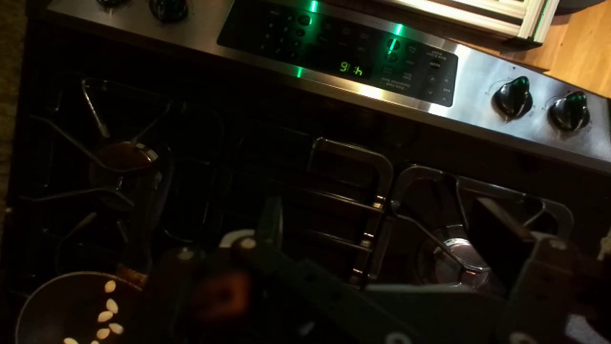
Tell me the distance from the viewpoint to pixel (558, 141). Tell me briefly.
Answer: 17.9 in.
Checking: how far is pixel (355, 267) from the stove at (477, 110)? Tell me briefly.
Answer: About 10.2 in.
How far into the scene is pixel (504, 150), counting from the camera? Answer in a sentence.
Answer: I'd estimate 17.4 in.
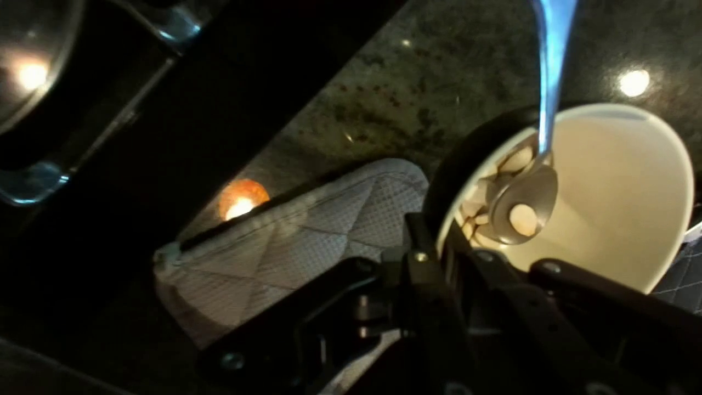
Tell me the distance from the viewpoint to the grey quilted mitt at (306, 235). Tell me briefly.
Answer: 10.6 in.
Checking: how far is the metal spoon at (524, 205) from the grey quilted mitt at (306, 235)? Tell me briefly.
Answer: About 5.6 in.
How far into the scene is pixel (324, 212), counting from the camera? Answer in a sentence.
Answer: I'd estimate 10.4 in.
